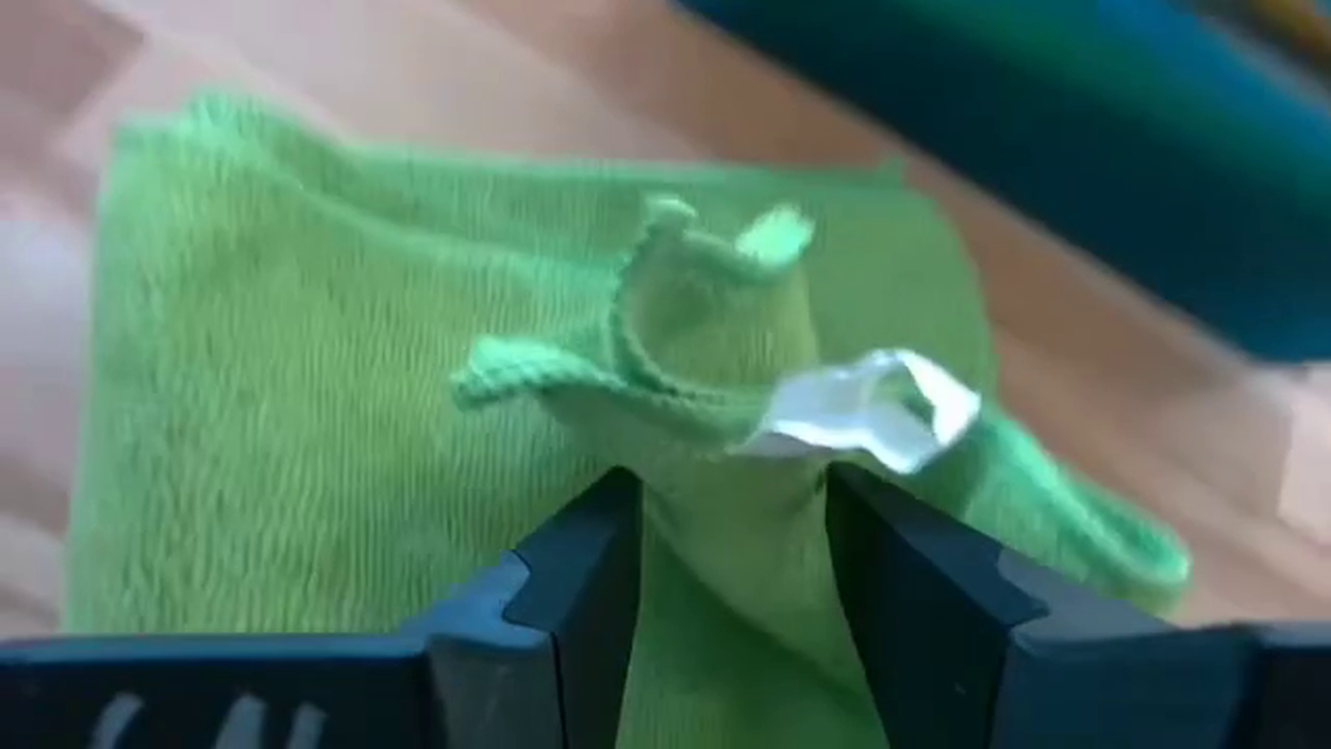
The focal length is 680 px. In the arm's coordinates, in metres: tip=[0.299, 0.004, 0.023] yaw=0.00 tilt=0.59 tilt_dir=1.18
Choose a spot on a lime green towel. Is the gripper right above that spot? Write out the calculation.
Lime green towel: at (312, 417)
Where the gripper would land: (734, 491)
Error right in the picture ≈ -0.071 m
Error up in the picture ≈ 0.013 m
Picture right, in the arm's axes = (cos(yaw), sin(yaw)) = (cos(0.00), sin(0.00)) = (1.000, 0.000)
Picture up, in the arm's axes = (-sin(yaw), cos(yaw)) = (0.000, 1.000)
Move = error right × picture right + error up × picture up = -0.071 × (1.000, 0.000) + 0.013 × (0.000, 1.000) = (-0.071, 0.013) m
New position = tip + move = (0.299, 0.004) + (-0.071, 0.013) = (0.228, 0.017) m
Length of the move = √((-0.071)² + 0.013²) = 0.072 m
Lined up (within 0.02 m)? 0.072 ≥ 0.02, so no
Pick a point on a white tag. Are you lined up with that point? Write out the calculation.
White tag: at (864, 404)
Where the gripper would land: (734, 491)
Error right in the picture ≈ 0.013 m
Error up in the picture ≈ 0.012 m
Picture right, in the arm's axes = (cos(yaw), sin(yaw)) = (cos(0.00), sin(0.00)) = (1.000, 0.000)
Picture up, in the arm's axes = (-sin(yaw), cos(yaw)) = (0.000, 1.000)
Move = error right × picture right + error up × picture up = 0.013 × (1.000, 0.000) + 0.012 × (0.000, 1.000) = (0.013, 0.012) m
New position = tip + move = (0.299, 0.004) + (0.013, 0.012) = (0.312, 0.016) m
Length of the move = √(0.013² + 0.012²) = 0.018 m
Lined up (within 0.02 m)? 0.018 < 0.02, so yes
